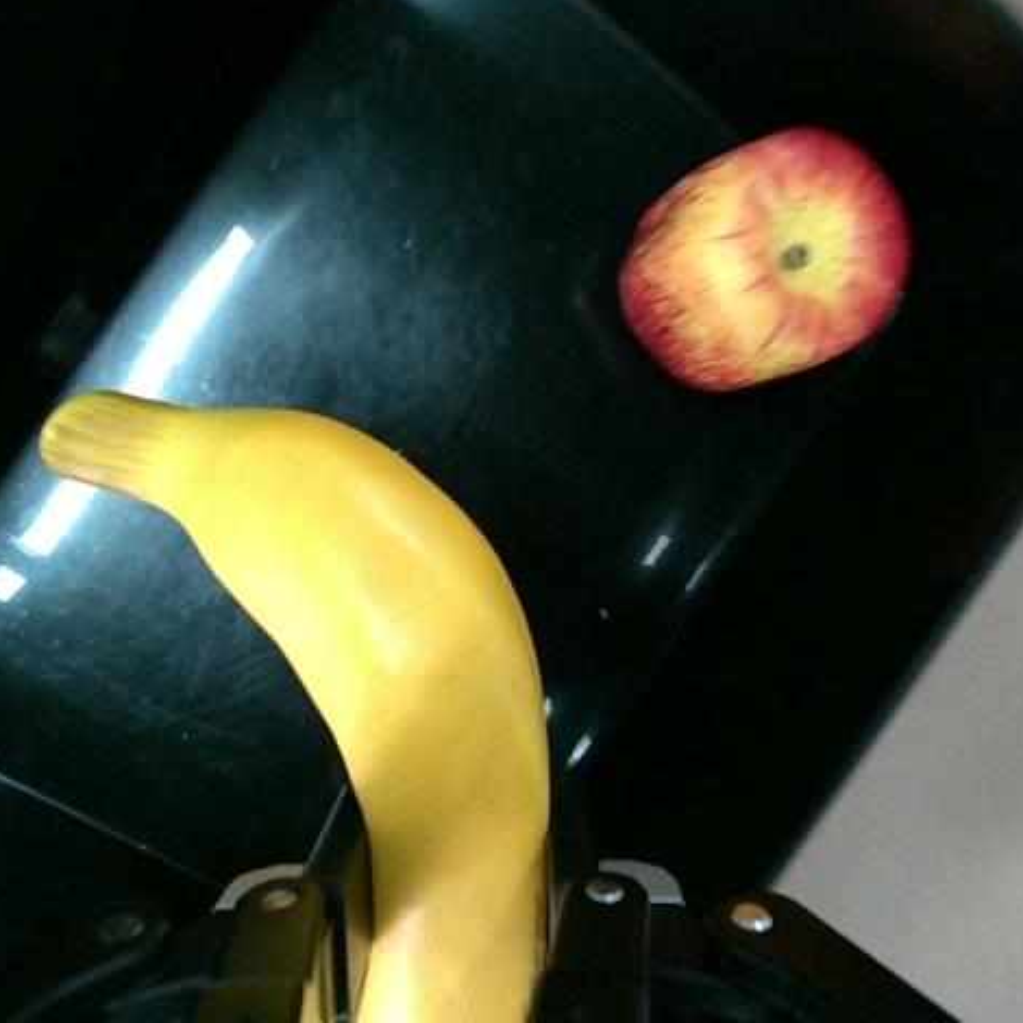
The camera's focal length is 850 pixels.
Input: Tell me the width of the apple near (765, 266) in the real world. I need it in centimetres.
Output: roughly 7.9 centimetres
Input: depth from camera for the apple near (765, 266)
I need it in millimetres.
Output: roughly 212 millimetres
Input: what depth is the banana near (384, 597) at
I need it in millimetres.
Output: roughly 137 millimetres
